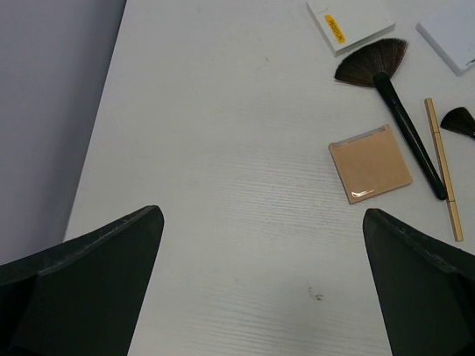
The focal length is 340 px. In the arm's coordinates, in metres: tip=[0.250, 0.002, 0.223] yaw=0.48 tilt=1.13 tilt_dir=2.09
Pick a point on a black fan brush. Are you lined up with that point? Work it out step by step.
Black fan brush: pixel (369, 67)
Where the gripper would land if lowered vertically: (286, 241)
Offset right in the picture: about 0.093 m
Offset up in the picture: about 0.186 m
Picture right, in the arm's axes = (cos(yaw), sin(yaw)) = (cos(0.48), sin(0.48)) = (0.887, 0.462)
Picture up, in the arm's axes = (-sin(yaw), cos(yaw)) = (-0.462, 0.887)
Move = offset right * picture right + offset up * picture up = 0.093 * (0.887, 0.462) + 0.186 * (-0.462, 0.887) = (-0.003, 0.208) m
Target = tip + move = (0.250, 0.002) + (-0.003, 0.208) = (0.247, 0.210) m
Distance to move = sqrt((-0.003)^2 + 0.208^2) = 0.208 m
Lined up (within 0.02 m)? 0.208 >= 0.02, so no
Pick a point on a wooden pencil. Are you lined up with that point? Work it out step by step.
Wooden pencil: pixel (435, 130)
Where the gripper would land if lowered vertically: (286, 241)
Offset right in the picture: about 0.158 m
Offset up in the picture: about 0.114 m
Picture right, in the arm's axes = (cos(yaw), sin(yaw)) = (cos(0.48), sin(0.48)) = (0.887, 0.462)
Picture up, in the arm's axes = (-sin(yaw), cos(yaw)) = (-0.462, 0.887)
Move = offset right * picture right + offset up * picture up = 0.158 * (0.887, 0.462) + 0.114 * (-0.462, 0.887) = (0.087, 0.174) m
Target = tip + move = (0.250, 0.002) + (0.087, 0.174) = (0.337, 0.176) m
Distance to move = sqrt(0.087^2 + 0.174^2) = 0.195 m
Lined up (within 0.02 m)? 0.195 >= 0.02, so no
